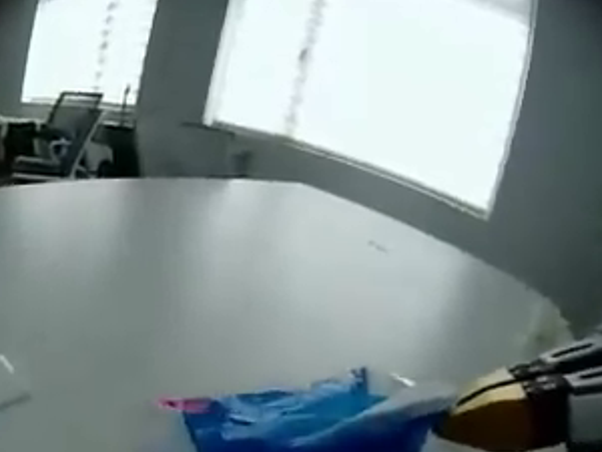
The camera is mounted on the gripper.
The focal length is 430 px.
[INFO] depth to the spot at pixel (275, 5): 239.4 centimeters.
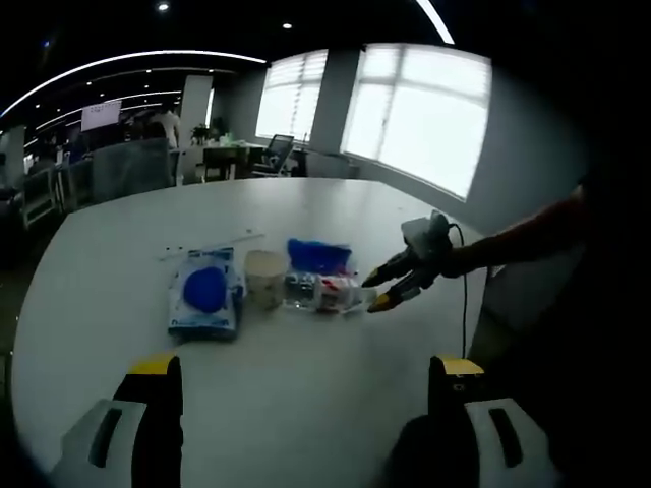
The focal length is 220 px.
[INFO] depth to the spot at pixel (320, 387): 25.6 centimeters.
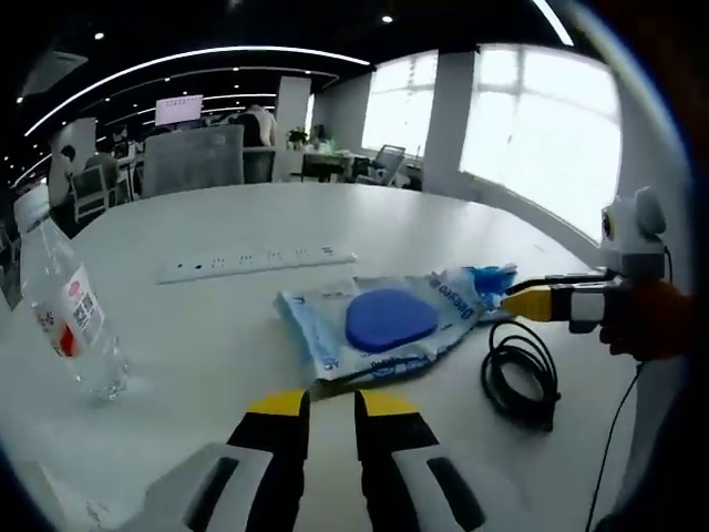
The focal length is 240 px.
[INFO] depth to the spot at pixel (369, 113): 342.4 centimeters.
